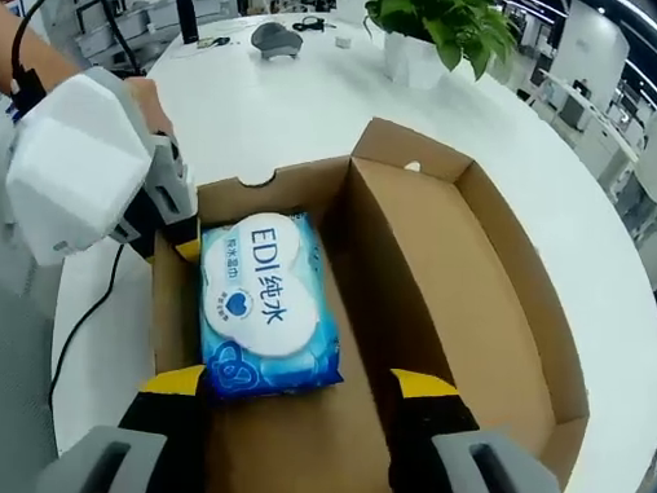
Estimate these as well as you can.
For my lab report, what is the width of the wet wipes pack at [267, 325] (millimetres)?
83 millimetres
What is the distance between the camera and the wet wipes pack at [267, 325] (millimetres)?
163 millimetres
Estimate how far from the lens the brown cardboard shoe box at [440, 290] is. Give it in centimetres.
14.9 centimetres
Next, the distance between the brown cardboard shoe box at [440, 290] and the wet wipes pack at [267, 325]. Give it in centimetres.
10.9 centimetres
